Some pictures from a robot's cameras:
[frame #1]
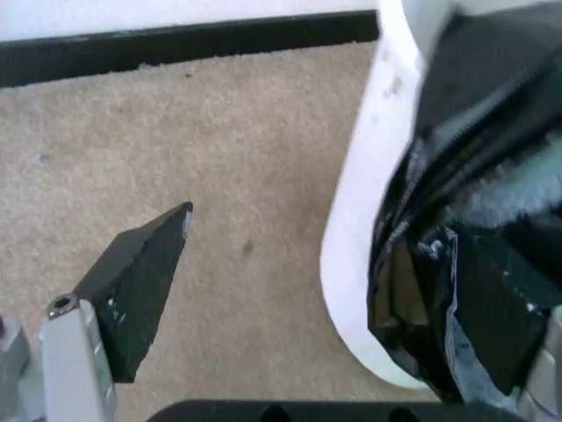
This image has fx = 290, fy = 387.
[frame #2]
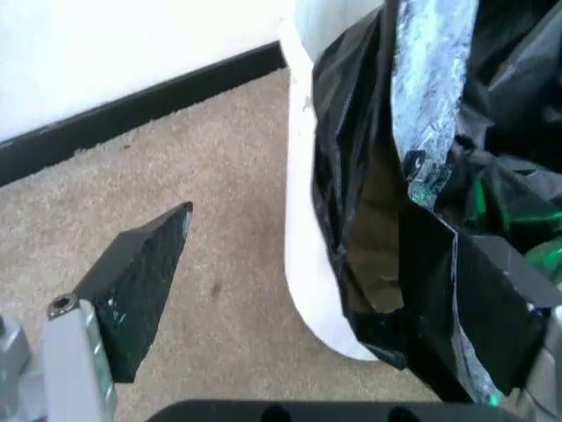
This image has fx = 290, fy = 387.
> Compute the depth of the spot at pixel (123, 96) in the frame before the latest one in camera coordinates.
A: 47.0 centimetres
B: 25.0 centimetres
A: 47.0 centimetres
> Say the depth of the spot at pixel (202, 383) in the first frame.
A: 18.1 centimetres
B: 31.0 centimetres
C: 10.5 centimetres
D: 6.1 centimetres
B: 31.0 centimetres
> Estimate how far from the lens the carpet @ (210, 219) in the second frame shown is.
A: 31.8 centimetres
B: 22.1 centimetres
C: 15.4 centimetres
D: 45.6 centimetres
D: 45.6 centimetres
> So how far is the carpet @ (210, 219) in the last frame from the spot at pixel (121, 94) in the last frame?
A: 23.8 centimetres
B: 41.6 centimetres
A: 23.8 centimetres
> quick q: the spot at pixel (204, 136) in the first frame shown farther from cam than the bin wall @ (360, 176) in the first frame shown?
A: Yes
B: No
A: Yes
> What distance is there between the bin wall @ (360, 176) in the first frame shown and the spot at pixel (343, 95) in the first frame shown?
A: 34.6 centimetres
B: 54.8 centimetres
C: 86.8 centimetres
A: 34.6 centimetres
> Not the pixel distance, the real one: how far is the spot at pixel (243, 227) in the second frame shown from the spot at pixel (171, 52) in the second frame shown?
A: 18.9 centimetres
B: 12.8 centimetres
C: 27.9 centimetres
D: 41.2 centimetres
C: 27.9 centimetres
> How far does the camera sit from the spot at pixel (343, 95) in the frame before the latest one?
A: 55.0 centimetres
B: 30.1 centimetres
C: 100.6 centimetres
A: 55.0 centimetres
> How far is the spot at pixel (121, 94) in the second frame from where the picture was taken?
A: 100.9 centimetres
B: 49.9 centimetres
B: 49.9 centimetres
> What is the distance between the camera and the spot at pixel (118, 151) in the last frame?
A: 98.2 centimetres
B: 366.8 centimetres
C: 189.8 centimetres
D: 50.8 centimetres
D: 50.8 centimetres
